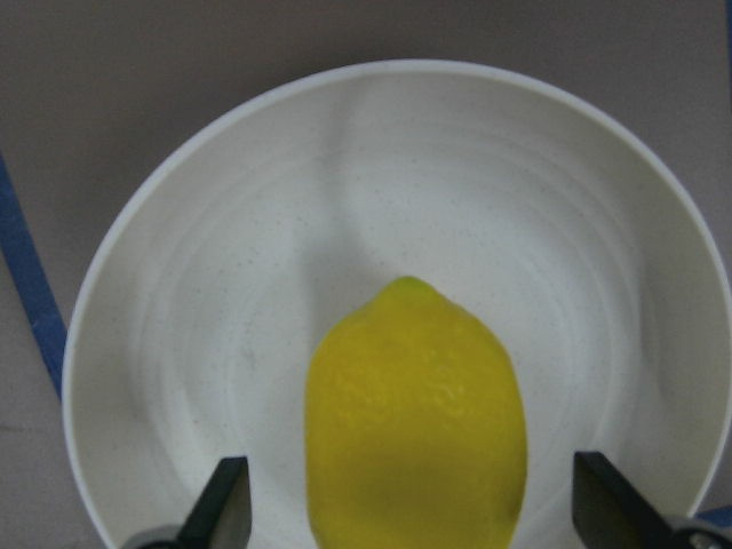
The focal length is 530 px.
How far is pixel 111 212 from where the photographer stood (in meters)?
0.161

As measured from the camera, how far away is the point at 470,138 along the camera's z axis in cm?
15.5

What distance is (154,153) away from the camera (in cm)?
15.8

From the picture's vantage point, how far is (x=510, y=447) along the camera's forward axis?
0.403ft

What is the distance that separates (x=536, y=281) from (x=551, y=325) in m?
0.016

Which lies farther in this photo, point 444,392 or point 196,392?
point 196,392

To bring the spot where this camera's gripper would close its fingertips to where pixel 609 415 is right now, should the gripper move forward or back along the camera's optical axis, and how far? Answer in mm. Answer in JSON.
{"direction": "forward", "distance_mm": 24}

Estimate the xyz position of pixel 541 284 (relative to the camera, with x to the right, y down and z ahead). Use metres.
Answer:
(0.056, 0.003, 0.173)

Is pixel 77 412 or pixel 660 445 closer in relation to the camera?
pixel 77 412

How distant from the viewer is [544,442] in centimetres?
18.7

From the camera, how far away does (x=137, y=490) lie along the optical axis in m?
0.164

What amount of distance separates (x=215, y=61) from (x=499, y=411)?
0.403 ft

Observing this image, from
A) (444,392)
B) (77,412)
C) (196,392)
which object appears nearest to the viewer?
(444,392)

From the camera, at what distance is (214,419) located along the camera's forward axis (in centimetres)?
17.4

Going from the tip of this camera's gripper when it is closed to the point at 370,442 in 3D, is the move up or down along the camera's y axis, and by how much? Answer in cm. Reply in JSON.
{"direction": "up", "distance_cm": 2.0}

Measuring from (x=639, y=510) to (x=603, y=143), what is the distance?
92mm

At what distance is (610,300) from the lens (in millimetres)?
174

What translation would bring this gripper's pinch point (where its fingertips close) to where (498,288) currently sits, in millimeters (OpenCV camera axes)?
(30, -53, 13)

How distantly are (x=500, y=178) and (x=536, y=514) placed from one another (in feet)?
0.398

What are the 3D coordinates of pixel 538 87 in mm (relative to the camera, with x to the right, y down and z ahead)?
(43, -48, 136)

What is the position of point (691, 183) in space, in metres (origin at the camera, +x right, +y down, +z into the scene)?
(0.105, -0.030, 0.173)

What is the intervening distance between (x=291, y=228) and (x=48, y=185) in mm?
73

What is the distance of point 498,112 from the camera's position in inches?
5.77

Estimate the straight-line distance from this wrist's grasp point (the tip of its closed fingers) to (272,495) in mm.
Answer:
53

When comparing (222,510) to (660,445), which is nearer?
(222,510)

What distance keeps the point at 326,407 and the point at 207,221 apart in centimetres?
6.6

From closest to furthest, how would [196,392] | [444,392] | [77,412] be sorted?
[444,392]
[77,412]
[196,392]
